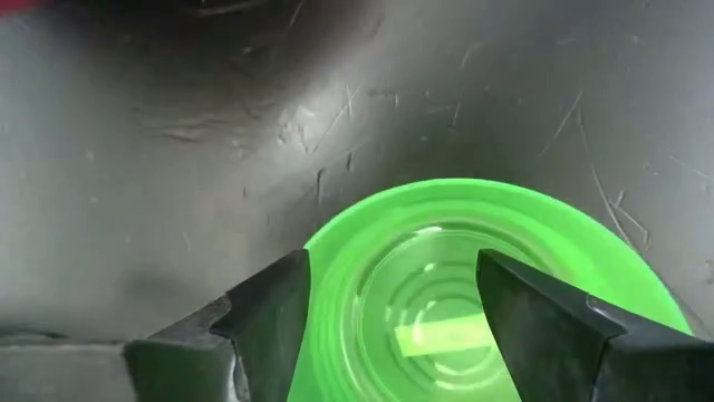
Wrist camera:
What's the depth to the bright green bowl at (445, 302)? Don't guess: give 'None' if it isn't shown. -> 5.6 inches
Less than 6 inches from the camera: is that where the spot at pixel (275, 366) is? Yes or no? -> yes
